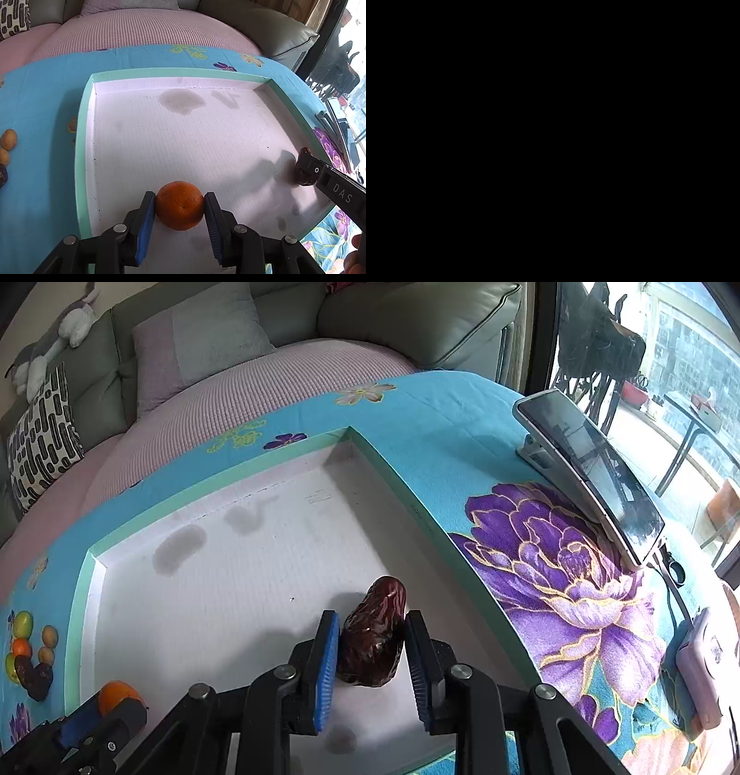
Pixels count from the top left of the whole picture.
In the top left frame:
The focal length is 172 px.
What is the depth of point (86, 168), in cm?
13.0
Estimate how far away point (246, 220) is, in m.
0.142
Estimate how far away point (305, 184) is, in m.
0.166
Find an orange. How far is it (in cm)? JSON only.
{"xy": [179, 205], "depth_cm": 10.7}
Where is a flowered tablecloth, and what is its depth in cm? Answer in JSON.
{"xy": [35, 100], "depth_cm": 17.7}
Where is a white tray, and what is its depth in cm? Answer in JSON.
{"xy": [81, 150], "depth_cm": 12.5}
